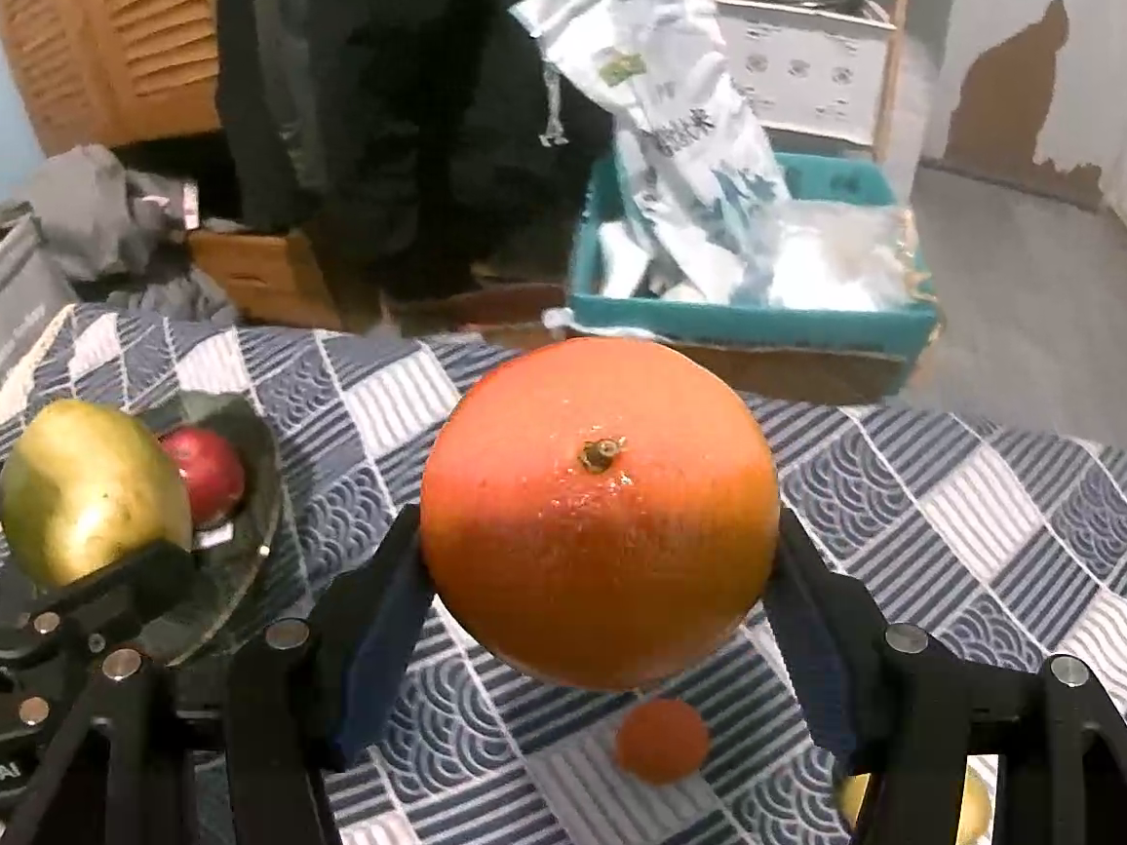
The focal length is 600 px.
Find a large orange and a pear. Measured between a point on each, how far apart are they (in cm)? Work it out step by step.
Large orange: pixel (598, 490), depth ≈ 8.6 cm
Pear: pixel (88, 485), depth ≈ 10.5 cm
Gap across the image ≈ 12.4 cm
Depth gap = 10.5 − 8.6 = 1.9 cm
Distance = √(gap across the image² + depth gap²) = √(12.4² + 1.9²) = 12.5 cm
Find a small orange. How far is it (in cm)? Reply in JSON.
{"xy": [662, 741], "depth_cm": 24.5}
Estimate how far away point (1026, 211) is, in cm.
128.0
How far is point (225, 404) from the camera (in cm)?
42.1
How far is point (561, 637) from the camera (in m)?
0.09
